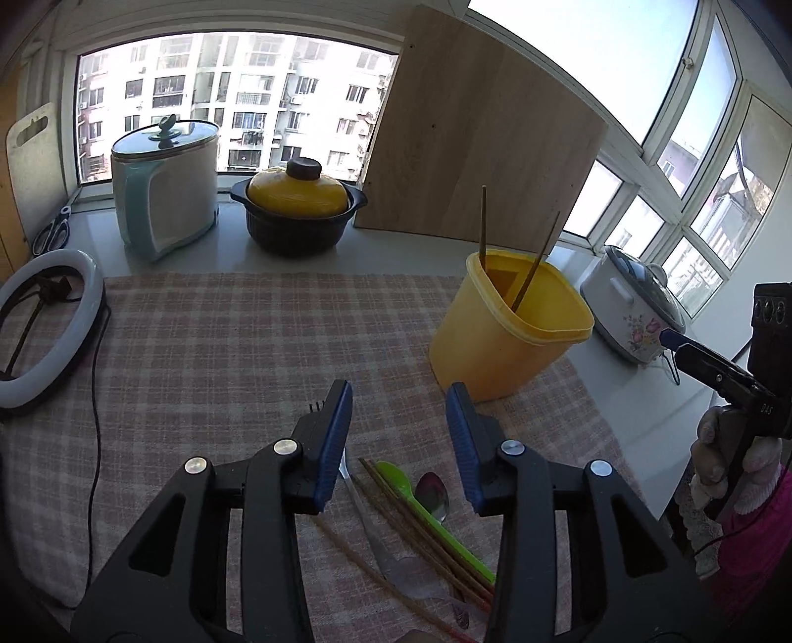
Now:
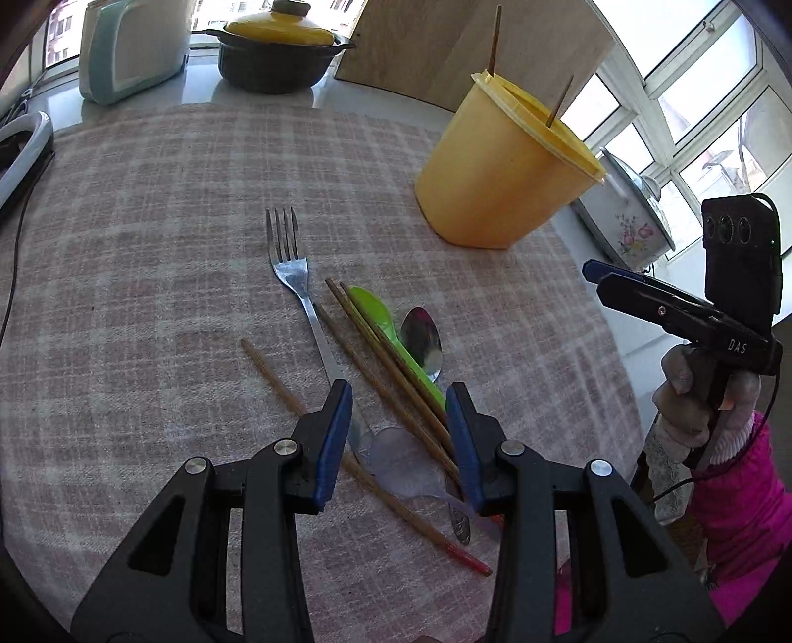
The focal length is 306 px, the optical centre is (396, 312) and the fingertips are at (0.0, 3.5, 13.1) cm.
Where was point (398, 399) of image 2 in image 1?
[413, 537]
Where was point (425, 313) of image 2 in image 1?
[435, 477]
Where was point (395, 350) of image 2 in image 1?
[411, 504]
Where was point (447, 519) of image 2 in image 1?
[450, 613]
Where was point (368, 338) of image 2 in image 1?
[390, 496]
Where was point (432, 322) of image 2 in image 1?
[441, 482]
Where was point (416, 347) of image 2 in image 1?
[427, 505]
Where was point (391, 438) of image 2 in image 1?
[408, 562]
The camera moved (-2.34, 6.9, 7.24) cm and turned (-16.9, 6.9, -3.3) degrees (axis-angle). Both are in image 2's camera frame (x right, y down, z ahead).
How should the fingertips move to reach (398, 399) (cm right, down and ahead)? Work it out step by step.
Match in image 1: (413, 537)
Lens distortion: too large to triangulate
Depth: about 18.4 cm
Right of the camera: about 0.1 cm
Down from the camera: about 5.4 cm
From the fingertips = (right, down, depth) - fingertips = (0.1, 5.4, 18.4) - (0.0, 3.5, 13.1) = (0.1, 1.9, 5.3) cm
Is that point where the fingertips would close? no
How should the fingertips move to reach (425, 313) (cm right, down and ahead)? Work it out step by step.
Match in image 1: (435, 477)
Lens distortion: too large to triangulate
Depth: about 20.7 cm
Right of the camera = (x - centre x) * depth / focal length = (425 - 396) * 20.7 / 306 = 2.0 cm
Down from the camera = (y - centre y) * depth / focal length = (313 - 312) * 20.7 / 306 = 0.1 cm
From the fingertips = (right, down, depth) - fingertips = (2.0, 0.1, 20.7) - (0.0, 3.5, 13.1) = (2.0, -3.4, 7.6) cm
Is that point where the fingertips would close? no
